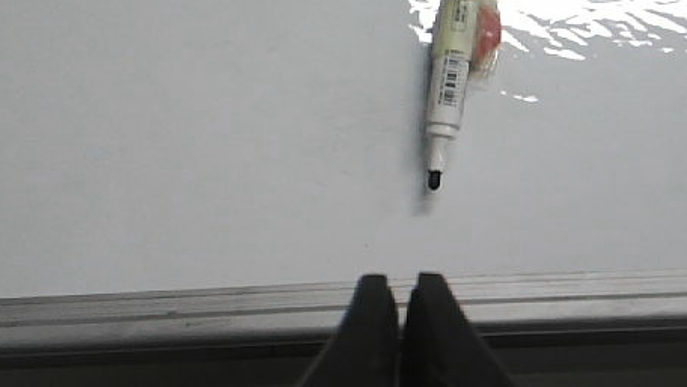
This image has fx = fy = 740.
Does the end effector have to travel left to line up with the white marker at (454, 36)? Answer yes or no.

No

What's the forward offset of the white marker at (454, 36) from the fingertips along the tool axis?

About 202 mm, forward only.

